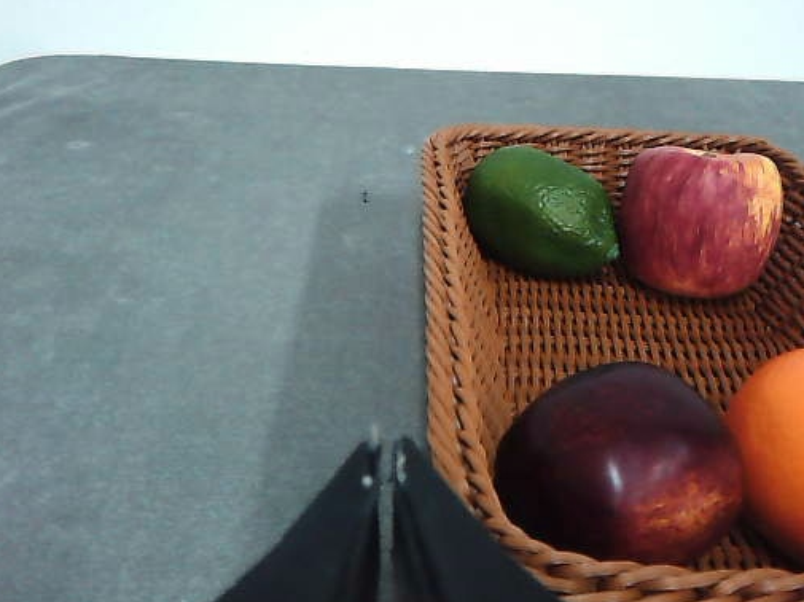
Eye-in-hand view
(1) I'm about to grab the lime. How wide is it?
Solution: 8.0 cm
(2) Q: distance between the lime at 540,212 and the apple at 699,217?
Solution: 6.9 cm
